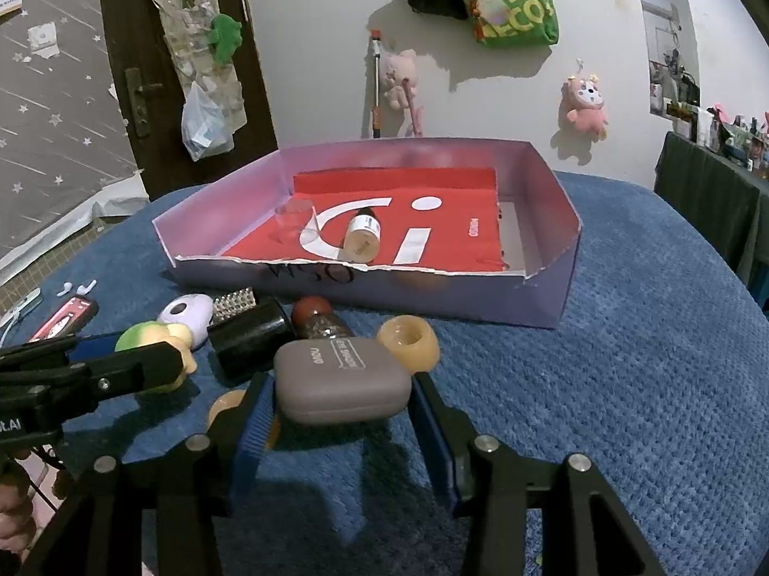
[request] Which one's further back, the phone at column 76, row 309 or the grey eyeshadow case?
[reply] the phone
[request] Does a 11 centimetres opening suffice to grasp the grey eyeshadow case across its width?
[reply] yes
